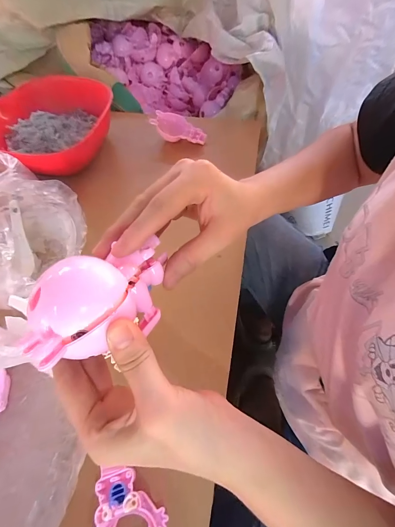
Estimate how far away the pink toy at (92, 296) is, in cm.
16.8
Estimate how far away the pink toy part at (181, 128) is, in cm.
50.7
